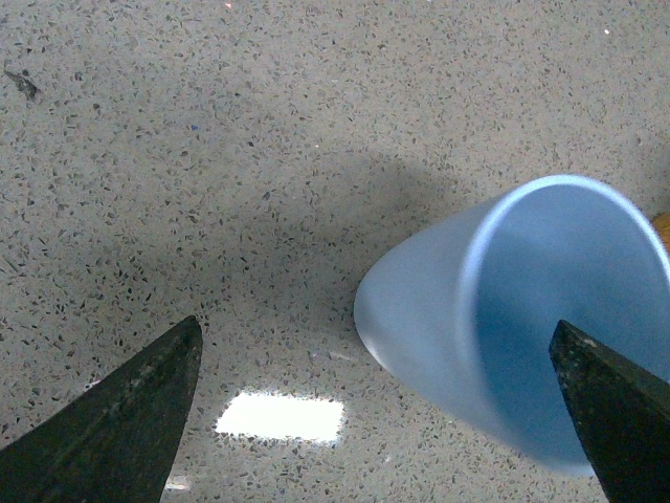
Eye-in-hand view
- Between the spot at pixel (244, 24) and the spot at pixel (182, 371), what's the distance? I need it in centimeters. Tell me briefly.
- Looks like 17.0 cm.
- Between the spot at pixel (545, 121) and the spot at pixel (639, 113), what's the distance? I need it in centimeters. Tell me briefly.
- Looks like 8.8 cm.
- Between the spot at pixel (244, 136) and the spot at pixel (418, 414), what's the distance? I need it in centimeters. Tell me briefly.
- Looks like 15.6 cm.
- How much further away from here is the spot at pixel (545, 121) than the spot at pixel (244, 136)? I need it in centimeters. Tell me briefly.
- About 6.5 cm.
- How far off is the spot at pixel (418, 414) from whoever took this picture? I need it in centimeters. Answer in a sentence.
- The camera is 20.5 cm from the spot at pixel (418, 414).
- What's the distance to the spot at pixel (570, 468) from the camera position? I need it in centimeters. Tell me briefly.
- Maybe 9.7 cm.
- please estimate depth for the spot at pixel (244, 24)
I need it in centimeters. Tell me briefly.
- Approximately 19.5 cm.
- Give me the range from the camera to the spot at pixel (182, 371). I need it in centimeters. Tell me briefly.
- 9.0 cm, roughly.
